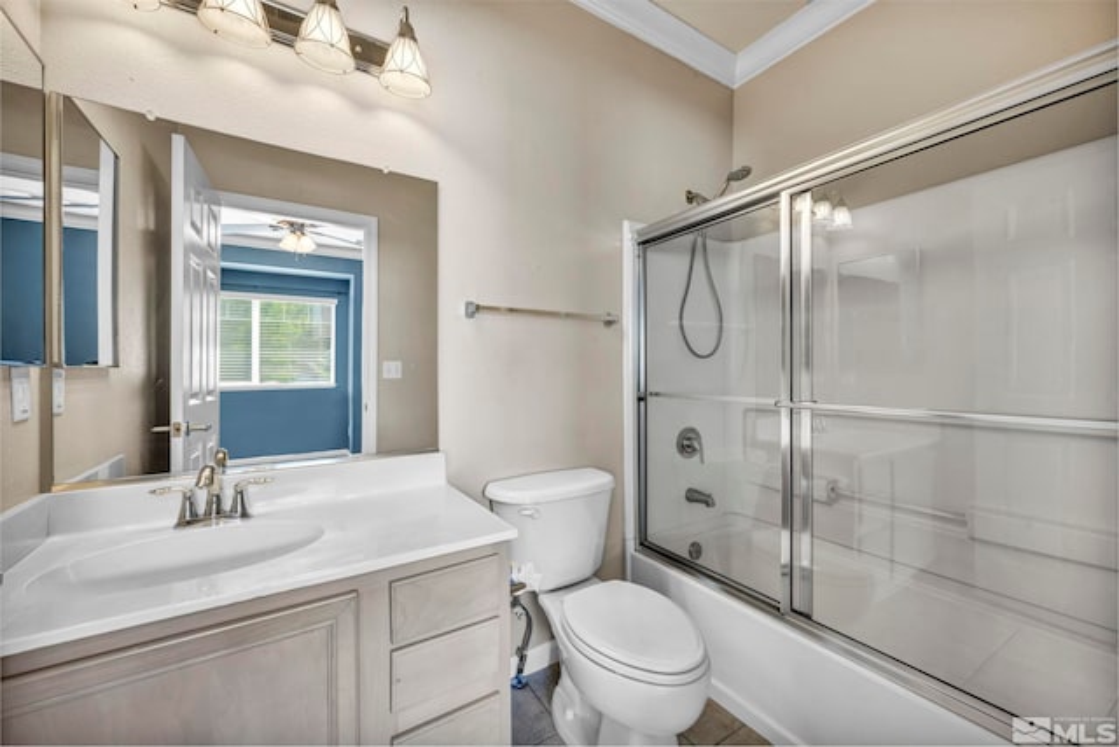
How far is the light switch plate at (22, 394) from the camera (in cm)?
97.1
